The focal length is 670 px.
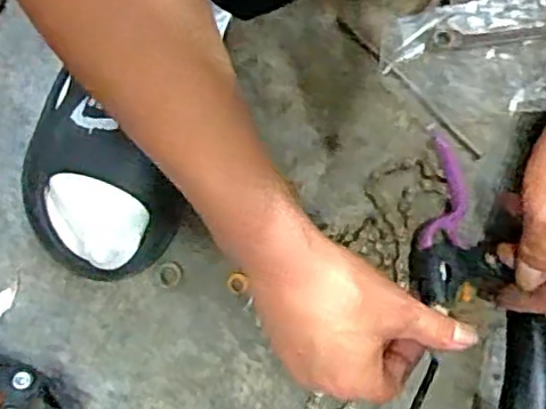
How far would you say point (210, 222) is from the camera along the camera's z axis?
35.6 cm

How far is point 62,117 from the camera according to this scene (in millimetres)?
448

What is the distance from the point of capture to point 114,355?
45.4 centimetres

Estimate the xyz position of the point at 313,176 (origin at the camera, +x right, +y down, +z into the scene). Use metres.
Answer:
(0.028, -0.021, 0.506)

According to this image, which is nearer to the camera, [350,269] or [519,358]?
[350,269]

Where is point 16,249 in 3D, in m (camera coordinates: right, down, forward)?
(-0.183, 0.032, 0.461)

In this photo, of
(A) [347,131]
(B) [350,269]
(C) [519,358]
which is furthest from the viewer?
(A) [347,131]

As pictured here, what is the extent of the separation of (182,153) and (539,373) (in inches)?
10.35

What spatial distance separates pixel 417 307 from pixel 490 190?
164 mm

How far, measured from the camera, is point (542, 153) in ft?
1.216

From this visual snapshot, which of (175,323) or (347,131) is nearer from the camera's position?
(175,323)

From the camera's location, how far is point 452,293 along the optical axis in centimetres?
43.9

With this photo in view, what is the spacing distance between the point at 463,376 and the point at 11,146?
364 mm

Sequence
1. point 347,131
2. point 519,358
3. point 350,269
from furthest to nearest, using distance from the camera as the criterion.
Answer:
point 347,131
point 519,358
point 350,269

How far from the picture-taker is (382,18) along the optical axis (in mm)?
545

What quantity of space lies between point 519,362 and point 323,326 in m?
0.144

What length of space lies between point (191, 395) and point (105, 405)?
0.058 meters

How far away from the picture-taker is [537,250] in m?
0.397

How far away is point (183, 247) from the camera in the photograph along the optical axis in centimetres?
47.2

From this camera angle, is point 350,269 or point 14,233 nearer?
point 350,269

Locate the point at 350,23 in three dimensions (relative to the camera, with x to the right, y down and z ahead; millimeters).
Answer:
(60, -146, 547)

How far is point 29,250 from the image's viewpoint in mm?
463

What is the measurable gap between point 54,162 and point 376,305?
0.764 ft
